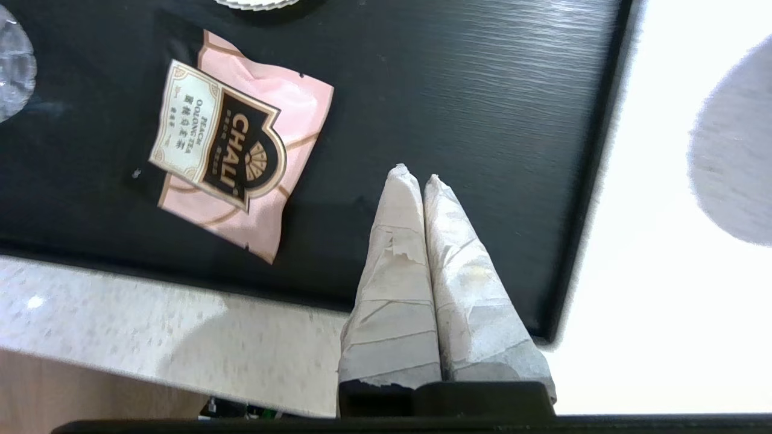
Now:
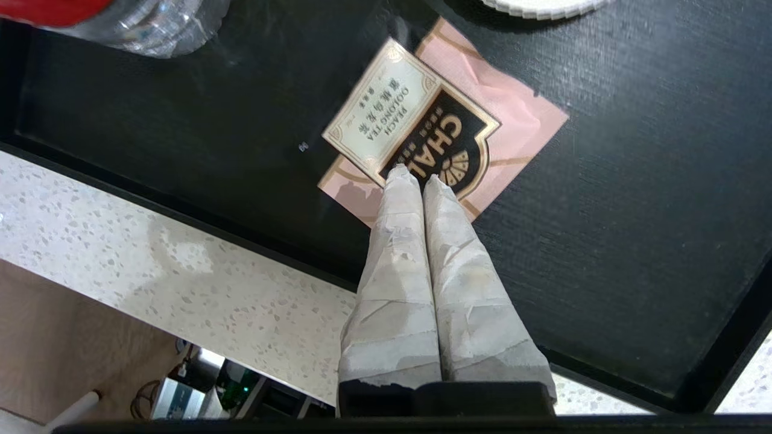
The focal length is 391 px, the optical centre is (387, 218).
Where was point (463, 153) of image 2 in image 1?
[257, 145]
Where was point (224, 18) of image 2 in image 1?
[36, 77]
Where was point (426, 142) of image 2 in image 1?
[228, 143]
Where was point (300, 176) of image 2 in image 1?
[142, 199]
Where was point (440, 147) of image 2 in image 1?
[238, 144]
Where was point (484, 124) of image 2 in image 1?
[265, 114]
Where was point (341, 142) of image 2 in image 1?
[165, 161]
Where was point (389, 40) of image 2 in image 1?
[173, 61]
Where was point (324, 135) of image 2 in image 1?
[150, 159]
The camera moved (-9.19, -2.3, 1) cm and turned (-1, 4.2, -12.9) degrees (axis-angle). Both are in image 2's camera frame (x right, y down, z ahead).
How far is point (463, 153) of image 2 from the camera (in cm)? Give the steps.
Same point in image 1: (257, 145)
Lens distortion: small
Corrected for the turn = (257, 145) rotated by (1, -4.2, 12.9) degrees = (245, 105)
Disparity in x = 245 − 463 = -218 px
Pixels from centre = 245 − 387 = -142 px
Depth = (focal length × move right − pixels from centre × move ahead) ÷ disparity = (391 × (-9.19) − (-142) × 1) ÷ (-218) = (-3593.29 − (-142)) ÷ (-218) = -3451.29 ÷ (-218) = 15.8 cm
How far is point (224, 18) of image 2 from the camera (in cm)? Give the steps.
Same point in image 1: (36, 77)
Lens distortion: small
Corrected for the turn = (36, 77) rotated by (1, -4.2, 12.9) degrees = (23, -25)
Disparity in x = 23 − 224 = -201 px
Pixels from centre = 23 − 387 = -364 px
Depth = (focal length × move right − pixels from centre × move ahead) ÷ disparity = (391 × (-9.19) − (-364) × 1) ÷ (-201) = (-3593.29 − (-364)) ÷ (-201) = -3229.29 ÷ (-201) = 16.1 cm
